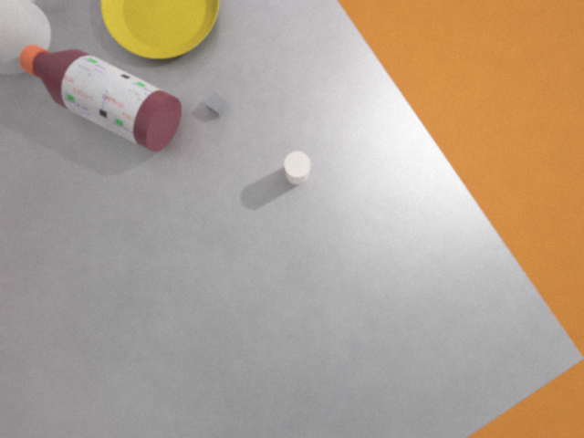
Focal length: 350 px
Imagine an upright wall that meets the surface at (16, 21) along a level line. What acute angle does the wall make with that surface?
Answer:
0°
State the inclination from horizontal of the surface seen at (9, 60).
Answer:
90°
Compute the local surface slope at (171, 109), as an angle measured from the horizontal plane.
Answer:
90°
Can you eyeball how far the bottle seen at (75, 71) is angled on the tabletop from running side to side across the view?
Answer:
27°
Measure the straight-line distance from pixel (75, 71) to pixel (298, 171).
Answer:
23.7 cm
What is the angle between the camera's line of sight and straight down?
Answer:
3°
